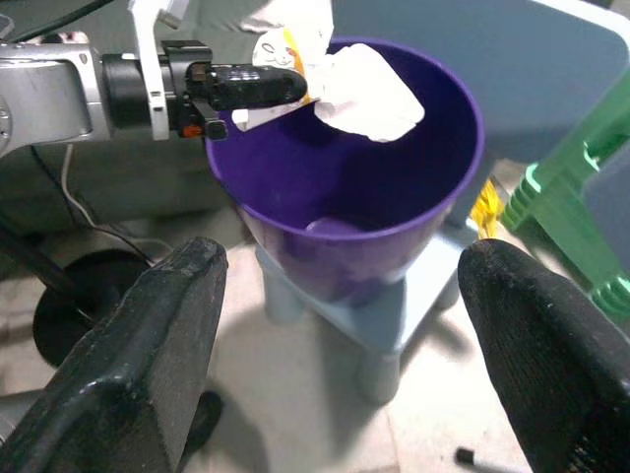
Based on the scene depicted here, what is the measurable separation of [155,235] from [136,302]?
106.8 centimetres

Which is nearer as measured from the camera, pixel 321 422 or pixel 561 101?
pixel 561 101

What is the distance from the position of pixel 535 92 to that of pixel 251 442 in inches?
30.92

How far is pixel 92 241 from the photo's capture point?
1.006 metres

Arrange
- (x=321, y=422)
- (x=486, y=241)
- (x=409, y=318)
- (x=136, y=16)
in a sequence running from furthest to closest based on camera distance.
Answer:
1. (x=321, y=422)
2. (x=409, y=318)
3. (x=136, y=16)
4. (x=486, y=241)

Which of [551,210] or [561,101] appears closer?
[561,101]

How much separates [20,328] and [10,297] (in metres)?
0.103

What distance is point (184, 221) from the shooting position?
42.67 inches

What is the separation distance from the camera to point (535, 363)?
6.9 centimetres

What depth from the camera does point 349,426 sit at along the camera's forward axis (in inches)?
31.63

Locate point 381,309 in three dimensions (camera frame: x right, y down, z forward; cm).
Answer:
(10.3, 11.9, 61.9)

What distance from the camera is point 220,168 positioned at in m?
0.392

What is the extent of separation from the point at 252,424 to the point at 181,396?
2.766 ft

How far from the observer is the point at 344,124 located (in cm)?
37.8

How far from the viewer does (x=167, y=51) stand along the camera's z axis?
0.258 metres

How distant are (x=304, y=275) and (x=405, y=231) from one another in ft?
0.499

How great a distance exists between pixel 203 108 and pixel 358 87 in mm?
159

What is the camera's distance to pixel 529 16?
428 mm

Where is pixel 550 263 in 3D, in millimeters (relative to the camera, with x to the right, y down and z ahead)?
(545, 70, 915)

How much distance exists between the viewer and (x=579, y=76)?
43.3cm

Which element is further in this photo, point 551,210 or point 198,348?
point 551,210

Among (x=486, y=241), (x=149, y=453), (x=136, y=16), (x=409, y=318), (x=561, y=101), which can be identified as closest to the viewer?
(x=149, y=453)

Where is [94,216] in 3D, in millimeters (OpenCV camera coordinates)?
(-492, -38, 883)
